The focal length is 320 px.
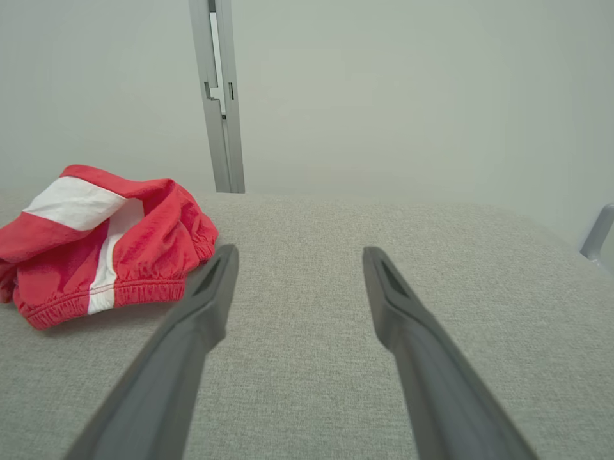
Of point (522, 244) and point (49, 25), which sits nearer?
point (522, 244)

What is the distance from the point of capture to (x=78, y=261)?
242 millimetres

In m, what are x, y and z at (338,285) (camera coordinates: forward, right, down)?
(0.296, 0.029, 0.051)

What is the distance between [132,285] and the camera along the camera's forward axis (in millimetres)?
230

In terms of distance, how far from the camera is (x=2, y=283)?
235 mm

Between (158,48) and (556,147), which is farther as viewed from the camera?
(556,147)

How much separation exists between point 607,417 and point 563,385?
1.10 inches

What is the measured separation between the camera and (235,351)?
230mm

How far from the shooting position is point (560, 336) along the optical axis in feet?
0.854

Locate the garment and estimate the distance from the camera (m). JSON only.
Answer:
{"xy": [90, 249], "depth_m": 0.249}

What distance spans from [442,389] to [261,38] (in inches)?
28.92

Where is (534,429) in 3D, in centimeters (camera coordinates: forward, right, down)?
(19.5, 14.0, 12.2)

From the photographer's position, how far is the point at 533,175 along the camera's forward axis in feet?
2.626

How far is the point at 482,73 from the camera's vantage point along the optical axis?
2.254ft

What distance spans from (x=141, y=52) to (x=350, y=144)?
0.506m

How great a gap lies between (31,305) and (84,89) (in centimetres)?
67.7

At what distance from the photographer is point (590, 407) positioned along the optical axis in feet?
0.683

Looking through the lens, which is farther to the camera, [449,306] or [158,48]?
[158,48]
